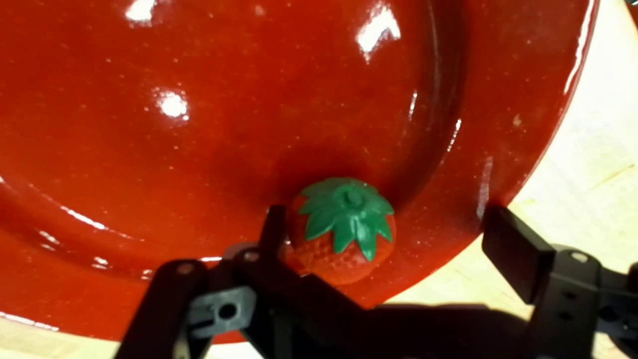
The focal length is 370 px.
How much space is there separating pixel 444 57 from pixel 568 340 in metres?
0.096

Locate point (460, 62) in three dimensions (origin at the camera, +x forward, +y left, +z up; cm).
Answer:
(12.9, -5.0, 4.1)

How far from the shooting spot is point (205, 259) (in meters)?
0.180

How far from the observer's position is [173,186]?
6.08 inches

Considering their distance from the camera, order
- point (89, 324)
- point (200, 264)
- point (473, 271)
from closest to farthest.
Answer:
point (200, 264)
point (89, 324)
point (473, 271)

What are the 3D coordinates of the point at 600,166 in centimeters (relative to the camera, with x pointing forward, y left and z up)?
(18.3, -14.1, 0.6)

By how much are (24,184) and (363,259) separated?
13.7 cm

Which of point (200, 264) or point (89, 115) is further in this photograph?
point (89, 115)

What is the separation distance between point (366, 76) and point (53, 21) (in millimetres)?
102

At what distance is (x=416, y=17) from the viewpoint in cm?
12.5

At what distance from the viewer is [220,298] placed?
0.108 m

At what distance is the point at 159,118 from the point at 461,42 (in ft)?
0.365

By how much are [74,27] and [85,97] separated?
0.024m

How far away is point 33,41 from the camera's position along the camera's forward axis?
115 millimetres

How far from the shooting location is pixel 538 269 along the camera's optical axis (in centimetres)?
12.3

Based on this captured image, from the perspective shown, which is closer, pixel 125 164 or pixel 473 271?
pixel 125 164

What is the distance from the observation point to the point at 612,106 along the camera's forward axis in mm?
163

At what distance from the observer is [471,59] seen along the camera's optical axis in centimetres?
12.6

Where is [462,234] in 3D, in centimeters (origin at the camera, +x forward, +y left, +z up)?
(16.3, -6.4, -2.5)

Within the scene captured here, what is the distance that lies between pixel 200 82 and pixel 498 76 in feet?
0.343

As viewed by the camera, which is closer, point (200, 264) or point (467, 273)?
point (200, 264)

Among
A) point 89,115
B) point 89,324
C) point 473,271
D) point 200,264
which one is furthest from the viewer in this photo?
point 473,271

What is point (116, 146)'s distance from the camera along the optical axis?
141mm
